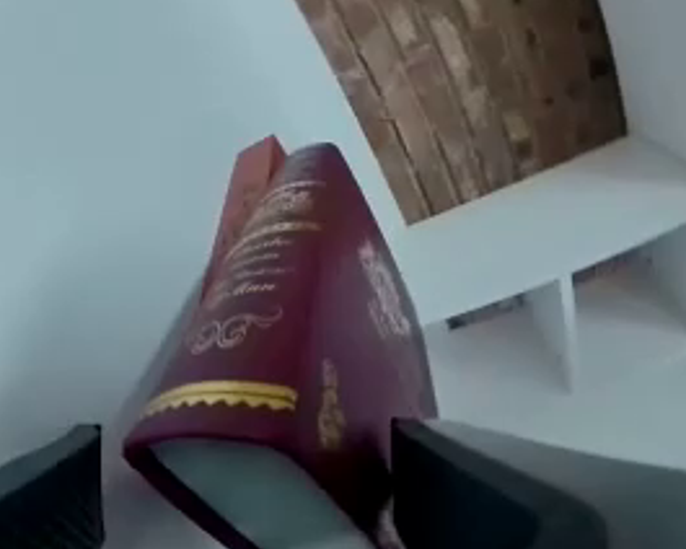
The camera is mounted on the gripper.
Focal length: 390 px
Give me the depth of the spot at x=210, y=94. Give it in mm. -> 296 mm
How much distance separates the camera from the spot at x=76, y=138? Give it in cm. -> 14.1 cm
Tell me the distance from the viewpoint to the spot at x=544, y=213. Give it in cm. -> 56.2 cm
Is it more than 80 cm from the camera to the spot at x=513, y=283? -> no
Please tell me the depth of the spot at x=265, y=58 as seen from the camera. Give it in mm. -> 507 mm
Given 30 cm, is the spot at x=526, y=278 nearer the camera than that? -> no
